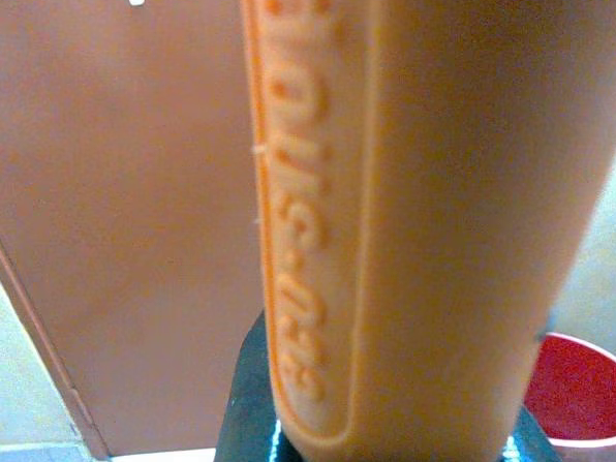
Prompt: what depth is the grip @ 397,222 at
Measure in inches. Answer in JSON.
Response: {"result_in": 2.0}

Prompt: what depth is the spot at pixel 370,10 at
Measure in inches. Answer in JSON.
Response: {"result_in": 1.6}

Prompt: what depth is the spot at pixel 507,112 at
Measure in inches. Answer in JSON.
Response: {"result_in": 1.7}

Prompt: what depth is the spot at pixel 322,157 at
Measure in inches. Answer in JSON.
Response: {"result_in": 2.0}

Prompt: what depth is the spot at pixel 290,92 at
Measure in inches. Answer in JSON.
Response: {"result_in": 2.0}

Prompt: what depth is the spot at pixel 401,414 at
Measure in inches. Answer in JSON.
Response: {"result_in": 2.4}

